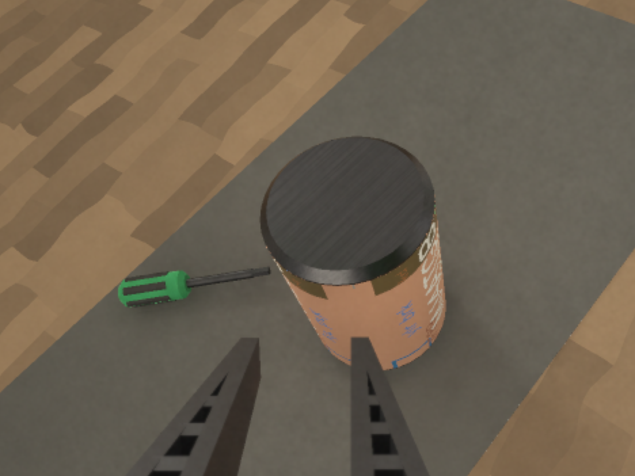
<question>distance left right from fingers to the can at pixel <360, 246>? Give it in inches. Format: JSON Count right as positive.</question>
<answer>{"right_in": 0.5}</answer>
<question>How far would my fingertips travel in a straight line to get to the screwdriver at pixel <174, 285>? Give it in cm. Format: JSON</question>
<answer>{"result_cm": 23.7}</answer>
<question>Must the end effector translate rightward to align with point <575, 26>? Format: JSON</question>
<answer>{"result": true}</answer>
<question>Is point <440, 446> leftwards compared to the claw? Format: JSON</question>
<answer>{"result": false}</answer>
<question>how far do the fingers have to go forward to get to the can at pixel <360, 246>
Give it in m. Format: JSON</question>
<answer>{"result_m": 0.102}</answer>
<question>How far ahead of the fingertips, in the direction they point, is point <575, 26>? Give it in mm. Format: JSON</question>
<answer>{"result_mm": 330}</answer>
